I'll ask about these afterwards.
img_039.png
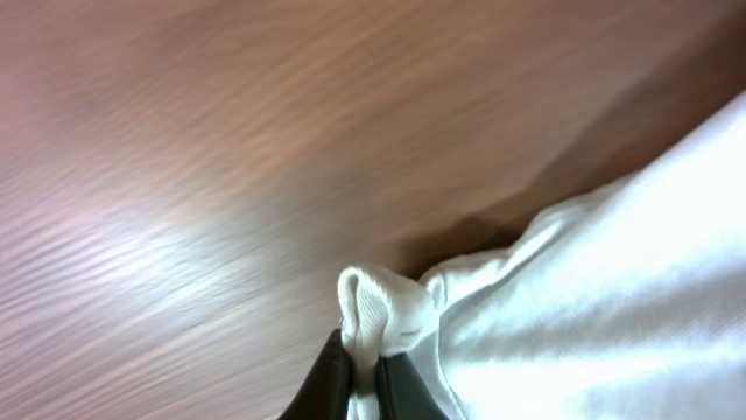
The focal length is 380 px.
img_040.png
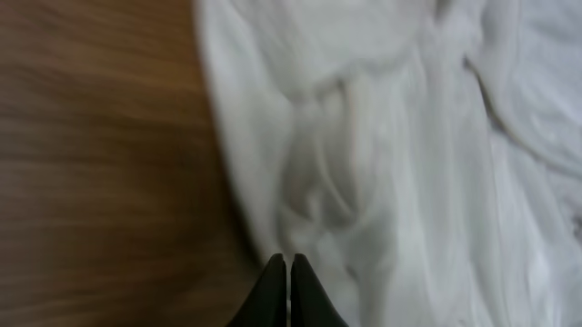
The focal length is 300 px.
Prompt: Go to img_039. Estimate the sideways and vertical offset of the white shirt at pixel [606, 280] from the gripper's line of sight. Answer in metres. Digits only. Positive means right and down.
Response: [+0.060, -0.015]

